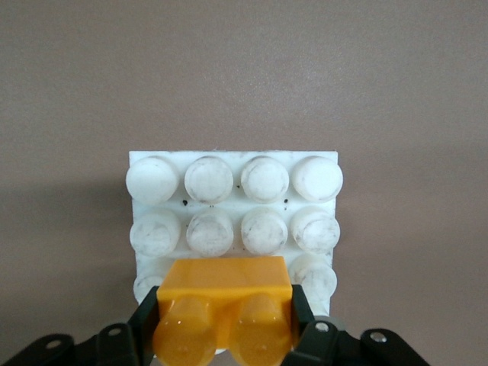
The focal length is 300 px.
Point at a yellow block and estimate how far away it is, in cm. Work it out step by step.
Position in the image: (221, 303)
Endpoints: (159, 311), (290, 311)
Size in the image = 290 − 159 = 131 px
Real size ≈ 5.9 cm
Distance = focal length × real size / size in the image = 300 × 5.9 / 131 = 13.5 cm
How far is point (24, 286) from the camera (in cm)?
18.4
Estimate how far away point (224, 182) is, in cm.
15.2
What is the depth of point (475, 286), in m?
0.212
